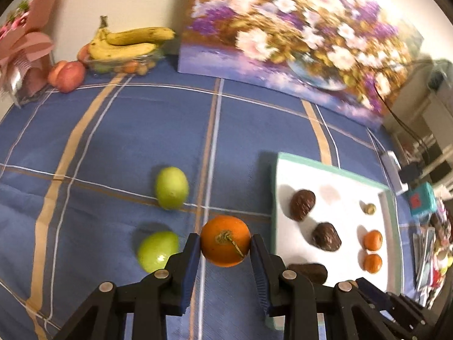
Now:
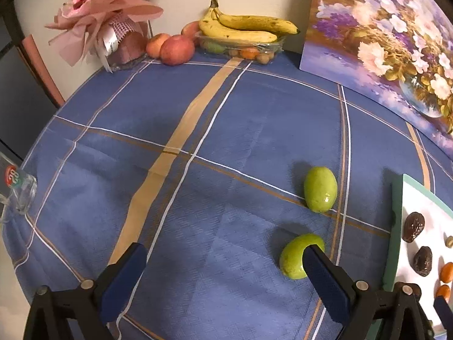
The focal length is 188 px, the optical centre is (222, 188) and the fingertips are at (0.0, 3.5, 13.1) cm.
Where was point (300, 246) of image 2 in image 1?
[152, 243]
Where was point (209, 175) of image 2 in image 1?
[84, 194]
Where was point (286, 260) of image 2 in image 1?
[140, 258]
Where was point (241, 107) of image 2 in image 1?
[113, 125]
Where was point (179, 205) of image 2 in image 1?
[66, 225]
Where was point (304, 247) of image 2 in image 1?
[155, 244]
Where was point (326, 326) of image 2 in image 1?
[210, 315]
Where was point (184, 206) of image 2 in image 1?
[69, 225]
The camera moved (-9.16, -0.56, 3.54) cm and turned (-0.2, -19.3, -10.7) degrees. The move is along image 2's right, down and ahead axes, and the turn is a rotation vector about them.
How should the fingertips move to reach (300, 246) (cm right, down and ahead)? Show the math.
In image 1: (152, 243)
Lens distortion: too large to triangulate
Depth by eye ≈ 15.3 cm
Right of the camera ≈ 7.0 cm
Down from the camera ≈ 5.2 cm
From the fingertips = (right, down, depth) − fingertips = (7.0, 5.2, 15.3) − (0.0, 3.5, 13.1) = (7.0, 1.7, 2.2) cm
Between the fingers? no
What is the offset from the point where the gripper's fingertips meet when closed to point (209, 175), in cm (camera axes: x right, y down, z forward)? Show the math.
In image 1: (84, 194)
Lens distortion: too large to triangulate
Depth by eye ≈ 21.7 cm
Right of the camera = (x − centre x) × depth / focal length = (209 − 222) × 21.7 / 188 = -1.5 cm
Down from the camera = (y − centre y) × depth / focal length = (175 − 188) × 21.7 / 188 = -1.5 cm
From the fingertips = (right, down, depth) − fingertips = (-1.5, -1.5, 21.7) − (0.0, 3.5, 13.1) = (-1.5, -5.0, 8.6) cm
Between the fingers? no
